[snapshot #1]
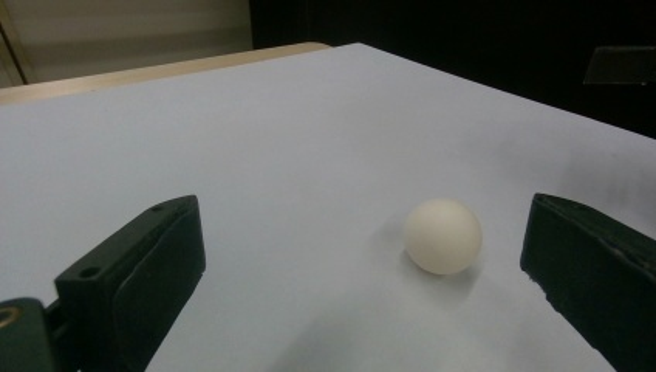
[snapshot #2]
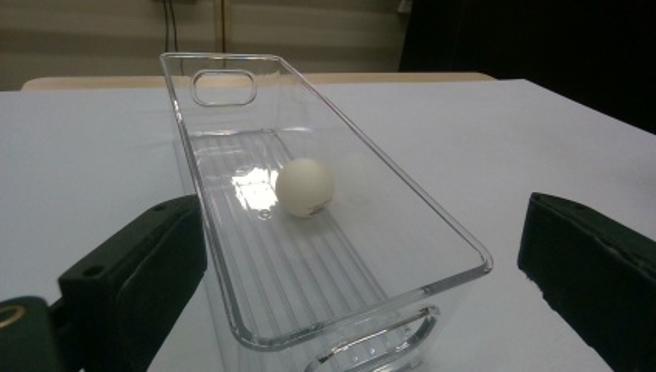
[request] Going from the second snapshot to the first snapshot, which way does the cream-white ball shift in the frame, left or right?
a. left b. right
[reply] b.
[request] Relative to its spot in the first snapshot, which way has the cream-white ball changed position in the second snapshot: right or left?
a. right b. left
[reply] b.
